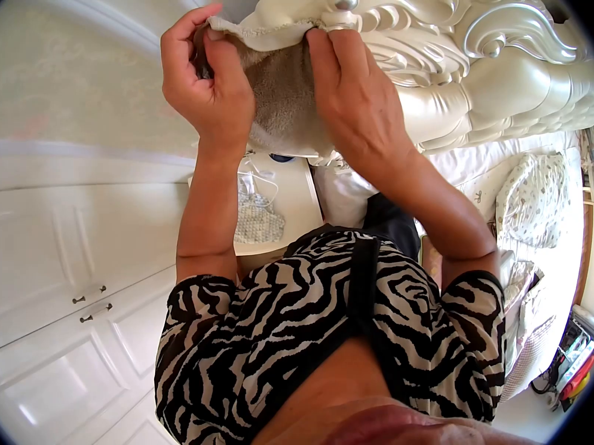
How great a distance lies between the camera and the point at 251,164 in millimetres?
890

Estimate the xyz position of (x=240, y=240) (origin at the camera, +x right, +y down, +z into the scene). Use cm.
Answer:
(-23.0, 7.4, 91.8)

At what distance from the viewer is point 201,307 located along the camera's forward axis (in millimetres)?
235

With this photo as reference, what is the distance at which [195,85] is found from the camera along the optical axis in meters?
0.13

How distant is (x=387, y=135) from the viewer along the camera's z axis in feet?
0.55

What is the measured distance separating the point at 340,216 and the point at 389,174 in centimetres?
72.5

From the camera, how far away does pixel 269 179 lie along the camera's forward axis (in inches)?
34.65

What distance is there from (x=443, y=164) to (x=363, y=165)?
2.755 ft

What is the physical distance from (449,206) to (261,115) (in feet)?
0.82

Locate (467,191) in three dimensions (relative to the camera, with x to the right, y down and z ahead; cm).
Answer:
(75.4, -12.6, 79.8)

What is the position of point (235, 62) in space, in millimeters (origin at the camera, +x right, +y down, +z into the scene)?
(-42, -115, 131)

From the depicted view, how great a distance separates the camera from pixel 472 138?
498 mm

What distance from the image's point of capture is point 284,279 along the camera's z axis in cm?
26.8

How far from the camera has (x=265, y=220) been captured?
890 mm

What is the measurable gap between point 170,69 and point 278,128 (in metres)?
0.21

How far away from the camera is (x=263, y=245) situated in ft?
2.95
